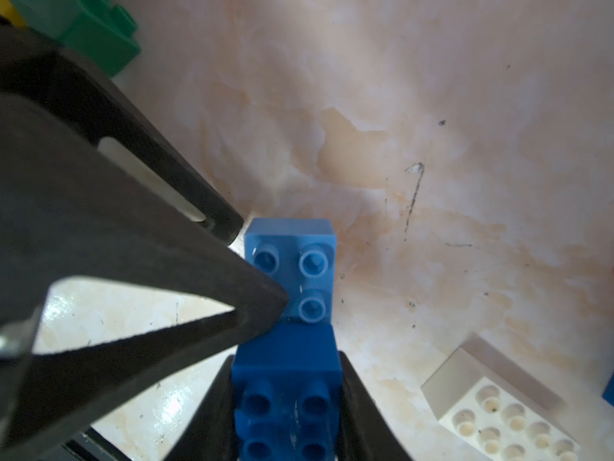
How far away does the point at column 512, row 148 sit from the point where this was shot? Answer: Depth: 12.3 cm.
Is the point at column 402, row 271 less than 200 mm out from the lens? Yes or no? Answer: Yes
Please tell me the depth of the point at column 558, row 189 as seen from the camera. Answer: Roughly 12.8 cm.
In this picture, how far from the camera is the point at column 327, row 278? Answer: About 8.9 cm.
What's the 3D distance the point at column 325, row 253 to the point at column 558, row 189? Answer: The distance is about 11.9 cm.
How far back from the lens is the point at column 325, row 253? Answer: I'd say 8.8 cm.
